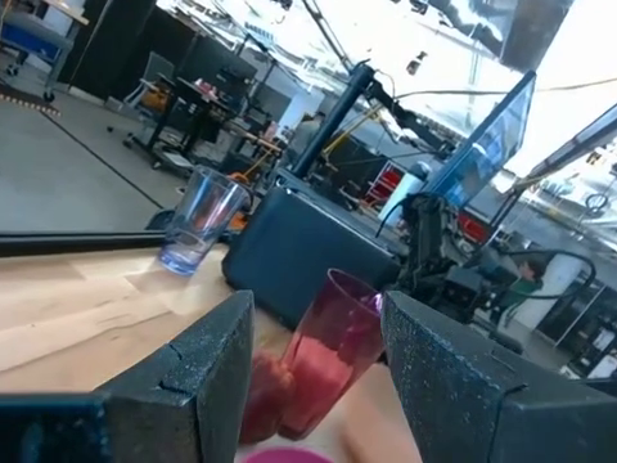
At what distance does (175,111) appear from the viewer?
184.18 inches

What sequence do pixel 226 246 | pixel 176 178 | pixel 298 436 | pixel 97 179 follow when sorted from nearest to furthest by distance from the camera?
pixel 298 436 < pixel 226 246 < pixel 97 179 < pixel 176 178

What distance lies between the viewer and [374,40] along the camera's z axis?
15.296 ft

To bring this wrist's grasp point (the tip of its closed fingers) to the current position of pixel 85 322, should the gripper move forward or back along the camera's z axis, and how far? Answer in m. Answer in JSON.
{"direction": "forward", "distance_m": 0.277}

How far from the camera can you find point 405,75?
4.650 meters

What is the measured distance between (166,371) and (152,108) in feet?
16.701

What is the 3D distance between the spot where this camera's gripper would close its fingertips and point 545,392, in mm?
58

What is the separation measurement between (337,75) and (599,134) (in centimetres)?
300.1

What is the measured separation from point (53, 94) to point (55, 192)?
8.379 feet

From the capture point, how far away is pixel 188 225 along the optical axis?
56.8 cm

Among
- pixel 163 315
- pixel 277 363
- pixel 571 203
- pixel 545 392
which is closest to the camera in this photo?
pixel 545 392

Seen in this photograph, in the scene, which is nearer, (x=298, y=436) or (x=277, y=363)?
(x=277, y=363)

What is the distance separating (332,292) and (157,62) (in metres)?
4.929

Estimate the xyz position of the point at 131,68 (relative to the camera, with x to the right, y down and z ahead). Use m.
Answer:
(-2.197, -2.019, 5.027)

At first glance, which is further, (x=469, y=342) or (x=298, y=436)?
(x=298, y=436)

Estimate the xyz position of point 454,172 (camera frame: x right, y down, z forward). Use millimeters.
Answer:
(358, -144, 1054)

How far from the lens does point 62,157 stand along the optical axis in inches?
122.70

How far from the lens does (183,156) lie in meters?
4.769

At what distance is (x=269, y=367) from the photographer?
354mm

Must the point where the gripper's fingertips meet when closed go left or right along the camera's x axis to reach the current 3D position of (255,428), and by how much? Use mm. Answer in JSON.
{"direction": "left", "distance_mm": 48}

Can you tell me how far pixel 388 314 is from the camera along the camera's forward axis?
103 millimetres

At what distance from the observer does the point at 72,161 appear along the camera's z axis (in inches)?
124.33

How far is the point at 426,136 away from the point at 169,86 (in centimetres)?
395.3

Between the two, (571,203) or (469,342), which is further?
(571,203)

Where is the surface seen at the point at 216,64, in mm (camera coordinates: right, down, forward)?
(-1042, -1877, 4643)

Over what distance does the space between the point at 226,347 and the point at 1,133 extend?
3653 millimetres

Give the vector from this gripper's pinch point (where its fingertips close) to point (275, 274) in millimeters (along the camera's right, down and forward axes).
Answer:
(-53, 45, 516)
